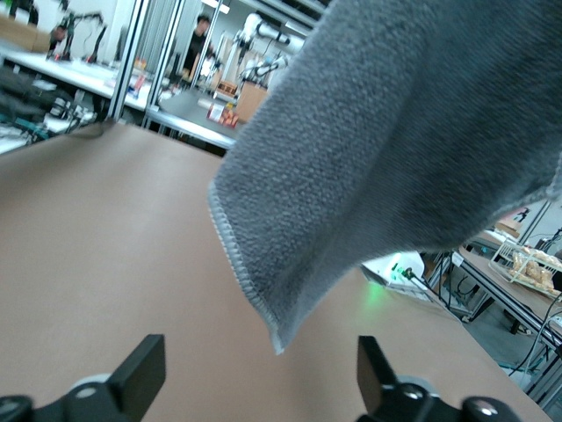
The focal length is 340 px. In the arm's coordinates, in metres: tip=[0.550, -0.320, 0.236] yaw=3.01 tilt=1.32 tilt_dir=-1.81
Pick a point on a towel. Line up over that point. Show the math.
Towel: at (351, 158)
Where the gripper would land: (262, 343)
Offset right in the picture ≈ -0.001 m
Offset up in the picture ≈ -0.008 m, after correcting for the viewing angle (in raw pixels, the point is above the landing spot)
Picture right, in the arm's axes = (cos(yaw), sin(yaw)) = (cos(3.01), sin(3.01)) = (-0.991, 0.131)
Picture up, in the arm's axes = (-sin(yaw), cos(yaw)) = (-0.131, -0.991)
Move = offset right × picture right + offset up × picture up = -0.001 × (-0.991, 0.131) + (-0.008) × (-0.131, -0.991) = (0.002, 0.008) m
New position = tip + move = (0.550, -0.320) + (0.002, 0.008) = (0.552, -0.312) m
Length of the move = √(0.002² + 0.008²) = 0.008 m
Lined up before moving (within 0.02 m)? 0.008 < 0.02, so yes
